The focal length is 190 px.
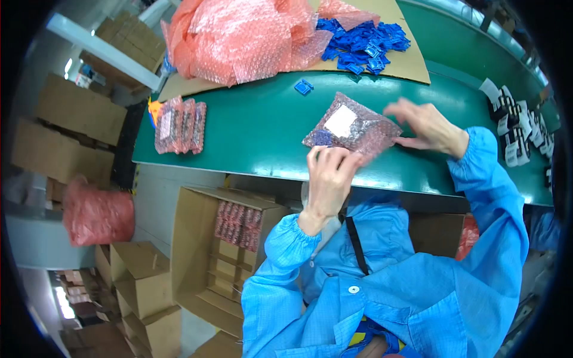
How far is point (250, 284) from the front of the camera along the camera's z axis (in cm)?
31.0

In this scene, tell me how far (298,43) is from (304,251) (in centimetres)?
46.0

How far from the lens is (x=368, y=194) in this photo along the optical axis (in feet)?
1.76

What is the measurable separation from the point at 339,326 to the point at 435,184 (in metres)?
0.31

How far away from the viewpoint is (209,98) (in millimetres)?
443

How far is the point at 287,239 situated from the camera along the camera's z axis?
12.26 inches

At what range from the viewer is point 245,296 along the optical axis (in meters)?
0.30

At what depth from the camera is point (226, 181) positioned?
1304mm

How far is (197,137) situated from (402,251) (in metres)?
0.62

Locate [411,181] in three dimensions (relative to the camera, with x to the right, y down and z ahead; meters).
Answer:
(0.243, 0.008, 0.293)

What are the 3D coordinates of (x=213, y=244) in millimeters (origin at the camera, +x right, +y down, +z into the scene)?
(-380, 355, 879)

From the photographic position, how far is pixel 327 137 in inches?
12.30

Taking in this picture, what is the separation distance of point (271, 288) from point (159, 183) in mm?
1635

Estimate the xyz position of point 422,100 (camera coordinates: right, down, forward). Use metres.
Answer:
(0.302, -0.170, 0.295)

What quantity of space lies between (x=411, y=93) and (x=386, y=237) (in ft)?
1.26

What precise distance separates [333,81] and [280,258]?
1.259ft

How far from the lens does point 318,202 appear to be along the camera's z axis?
0.30m

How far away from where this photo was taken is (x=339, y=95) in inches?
12.87
